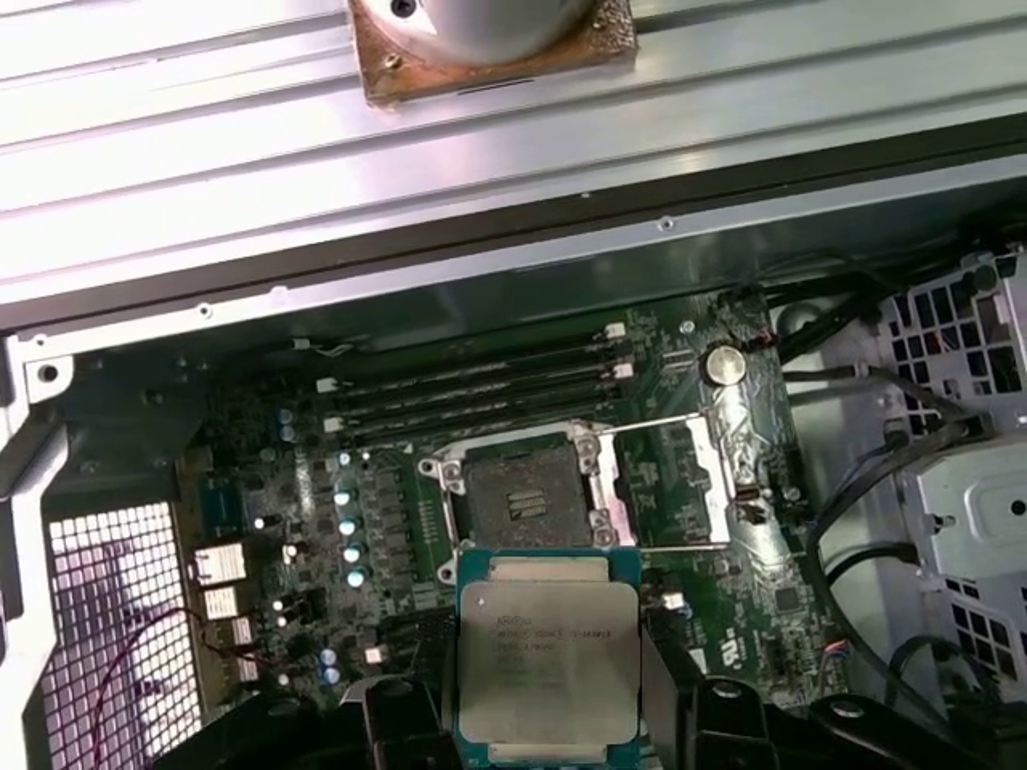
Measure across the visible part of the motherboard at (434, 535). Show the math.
Physical span ~ 30.0 cm
Edges: (202, 562), (807, 494)
Apparent span = sqrt((807 - 202)**2 + (562 - 494)**2) = 609 px
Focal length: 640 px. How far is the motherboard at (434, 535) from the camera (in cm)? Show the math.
Distance = focal length * physical span / apparent span = 640 * 30.0 / 609 = 31.5 cm
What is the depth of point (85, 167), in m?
0.365
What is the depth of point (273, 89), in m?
0.368
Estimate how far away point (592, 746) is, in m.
0.149
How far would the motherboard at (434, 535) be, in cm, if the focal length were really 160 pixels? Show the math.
Distance = focal length * physical span / apparent span = 160 * 30.0 / 609 = 7.9 cm
